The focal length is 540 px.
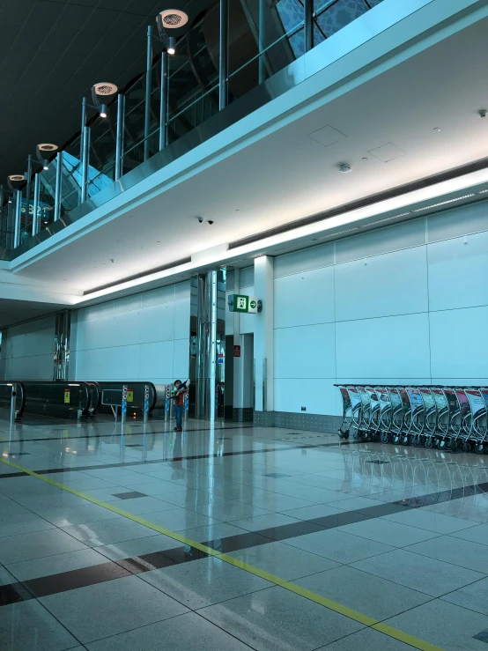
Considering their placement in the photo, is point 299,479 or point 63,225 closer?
point 299,479

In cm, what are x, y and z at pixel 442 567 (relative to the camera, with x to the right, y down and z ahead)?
(140, 171, 385)

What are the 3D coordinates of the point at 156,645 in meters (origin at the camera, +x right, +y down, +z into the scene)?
(-0.43, 1.57, 2.67)

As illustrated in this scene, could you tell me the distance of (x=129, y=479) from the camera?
23.5ft

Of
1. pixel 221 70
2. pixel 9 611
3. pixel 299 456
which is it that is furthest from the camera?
pixel 221 70

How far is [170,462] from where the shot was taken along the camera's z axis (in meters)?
8.64

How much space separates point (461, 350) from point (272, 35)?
7.16 metres

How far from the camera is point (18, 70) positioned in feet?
58.2

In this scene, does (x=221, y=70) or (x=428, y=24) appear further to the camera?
(x=221, y=70)

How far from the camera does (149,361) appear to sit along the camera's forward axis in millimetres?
22203

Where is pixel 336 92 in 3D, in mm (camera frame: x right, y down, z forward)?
(1367, -3420, 8008)

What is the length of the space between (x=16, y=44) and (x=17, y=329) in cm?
2369

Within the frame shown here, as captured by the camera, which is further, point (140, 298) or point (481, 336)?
point (140, 298)

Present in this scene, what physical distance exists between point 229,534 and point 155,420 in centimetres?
1324

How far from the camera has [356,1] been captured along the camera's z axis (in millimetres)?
8398

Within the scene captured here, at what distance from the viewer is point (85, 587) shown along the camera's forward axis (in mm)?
3385

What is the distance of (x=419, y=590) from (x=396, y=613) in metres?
0.42

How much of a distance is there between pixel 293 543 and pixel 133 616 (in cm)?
173

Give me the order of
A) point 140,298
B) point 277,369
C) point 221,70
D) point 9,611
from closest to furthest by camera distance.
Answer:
1. point 9,611
2. point 221,70
3. point 277,369
4. point 140,298

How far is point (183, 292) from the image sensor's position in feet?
67.4

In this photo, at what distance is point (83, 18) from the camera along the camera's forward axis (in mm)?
15055

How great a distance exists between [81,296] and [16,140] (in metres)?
7.66

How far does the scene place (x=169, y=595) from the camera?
3.28 metres
